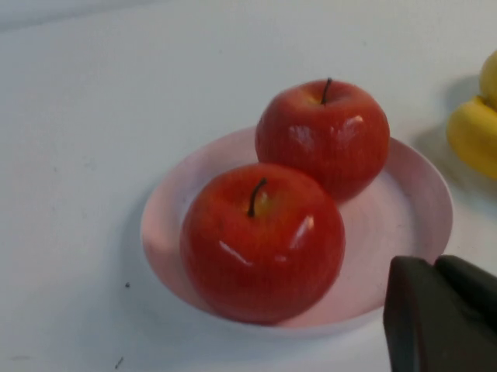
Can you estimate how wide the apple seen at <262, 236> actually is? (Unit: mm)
~79 mm
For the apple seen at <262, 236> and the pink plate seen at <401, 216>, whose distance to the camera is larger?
the pink plate
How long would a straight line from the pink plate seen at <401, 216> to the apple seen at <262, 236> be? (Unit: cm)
~12.3 cm
